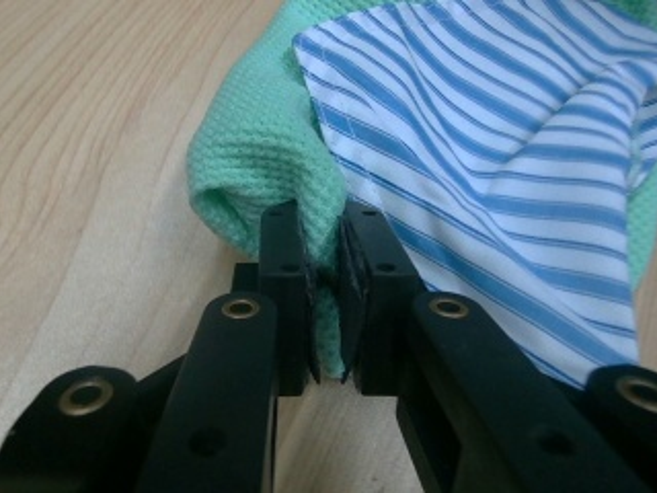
Looking through the camera, the green cloth @ column 263, row 155 is about 96 mm away.
In camera coordinates, the striped cloth @ column 510, row 132 has a depth of 141 mm.
In this photo, of the point at column 7, row 81 and the point at column 311, row 348, the more distant one is the point at column 7, row 81.
Of the point at column 216, row 114 and the point at column 530, row 202, the camera is farther from the point at column 530, row 202.
The camera is separated from the point at column 348, row 214 by 97 mm.
The picture puts the point at column 323, row 235 at a depth of 98 mm.
